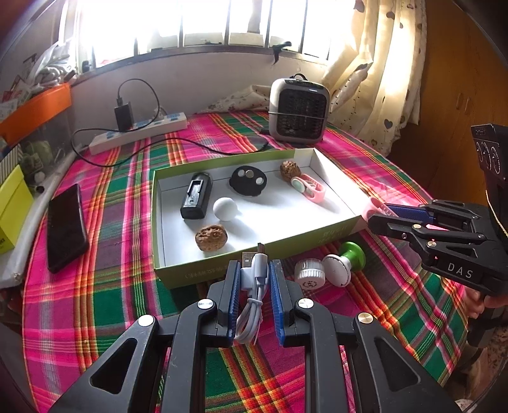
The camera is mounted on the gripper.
Which direction, as seen by the camera, would carry the pink clip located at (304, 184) away from the white ball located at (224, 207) rather than toward it: right or left?
right
A hand sweeping in sideways from the right side of the frame would come level with which one first, the white ball or the pink clip?
the pink clip
